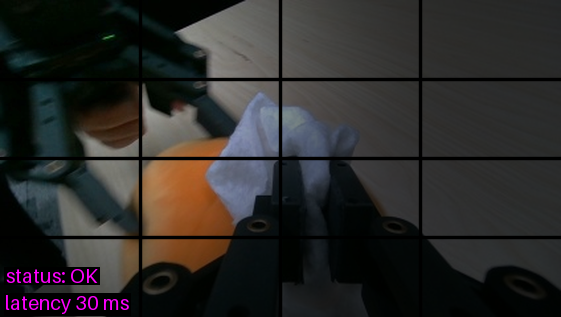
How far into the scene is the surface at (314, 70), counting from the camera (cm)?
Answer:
The surface at (314, 70) sits about 34.2 centimeters away.
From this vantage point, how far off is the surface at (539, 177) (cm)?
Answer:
Around 20.2 centimeters.
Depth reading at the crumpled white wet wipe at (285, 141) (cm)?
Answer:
10.2 centimeters from the camera.
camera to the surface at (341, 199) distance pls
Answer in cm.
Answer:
Somewhere near 7.4 centimeters.
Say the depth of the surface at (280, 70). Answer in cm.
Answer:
I'd say 35.6 centimeters.
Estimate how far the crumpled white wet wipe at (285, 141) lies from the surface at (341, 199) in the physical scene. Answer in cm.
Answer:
roughly 3.6 centimeters
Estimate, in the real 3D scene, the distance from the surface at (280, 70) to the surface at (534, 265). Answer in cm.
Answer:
approx 29.5 centimeters
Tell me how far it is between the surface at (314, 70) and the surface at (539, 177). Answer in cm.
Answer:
About 23.2 centimeters.
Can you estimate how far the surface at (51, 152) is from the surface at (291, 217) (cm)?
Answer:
11.5 centimeters or so.
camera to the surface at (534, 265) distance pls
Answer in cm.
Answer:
Somewhere near 16.7 centimeters.
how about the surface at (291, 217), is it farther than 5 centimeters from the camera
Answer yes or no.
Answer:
Yes
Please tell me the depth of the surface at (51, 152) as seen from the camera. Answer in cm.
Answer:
The surface at (51, 152) sits about 12.3 centimeters away.
